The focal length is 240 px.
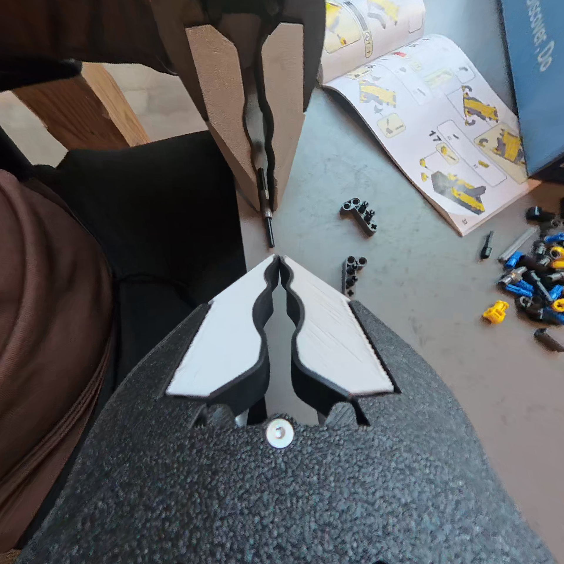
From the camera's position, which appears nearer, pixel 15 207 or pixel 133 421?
pixel 133 421

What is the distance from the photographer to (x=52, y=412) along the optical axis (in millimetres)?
195

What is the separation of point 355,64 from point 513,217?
0.19 meters

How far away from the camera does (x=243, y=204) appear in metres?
0.19

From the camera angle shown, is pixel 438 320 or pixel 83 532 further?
pixel 438 320

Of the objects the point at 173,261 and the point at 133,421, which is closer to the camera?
the point at 133,421

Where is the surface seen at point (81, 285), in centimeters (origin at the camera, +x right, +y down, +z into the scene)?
(-18.7, 0.3, 22.0)

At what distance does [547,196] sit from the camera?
0.633 ft

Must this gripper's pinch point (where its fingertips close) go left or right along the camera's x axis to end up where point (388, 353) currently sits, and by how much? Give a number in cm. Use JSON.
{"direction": "right", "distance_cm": 3.4}

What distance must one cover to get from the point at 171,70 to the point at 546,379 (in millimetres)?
395

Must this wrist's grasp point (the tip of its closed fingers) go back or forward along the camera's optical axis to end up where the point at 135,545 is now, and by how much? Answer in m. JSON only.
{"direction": "back", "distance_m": 0.115}

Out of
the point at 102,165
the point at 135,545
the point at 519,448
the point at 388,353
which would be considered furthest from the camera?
the point at 102,165

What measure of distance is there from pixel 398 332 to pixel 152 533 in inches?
6.22

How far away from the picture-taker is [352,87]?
207 millimetres

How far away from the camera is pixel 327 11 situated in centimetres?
20.9

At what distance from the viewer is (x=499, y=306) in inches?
6.30

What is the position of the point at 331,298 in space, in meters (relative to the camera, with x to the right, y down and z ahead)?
(0.021, 0.007, 0.100)

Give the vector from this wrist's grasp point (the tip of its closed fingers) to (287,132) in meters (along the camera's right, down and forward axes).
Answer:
(0.004, -0.083, 0.000)

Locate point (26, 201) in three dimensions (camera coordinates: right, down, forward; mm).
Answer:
(-227, -71, 210)

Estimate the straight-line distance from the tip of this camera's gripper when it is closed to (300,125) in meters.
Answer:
0.09

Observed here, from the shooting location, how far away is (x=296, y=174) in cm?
19.4

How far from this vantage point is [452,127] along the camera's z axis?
0.21 m

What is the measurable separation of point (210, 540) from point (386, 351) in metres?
0.06

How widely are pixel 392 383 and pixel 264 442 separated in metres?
0.04

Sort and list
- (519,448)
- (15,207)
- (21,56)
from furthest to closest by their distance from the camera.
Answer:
(21,56) → (15,207) → (519,448)

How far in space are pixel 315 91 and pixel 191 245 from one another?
0.23 metres

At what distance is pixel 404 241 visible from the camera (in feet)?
0.59
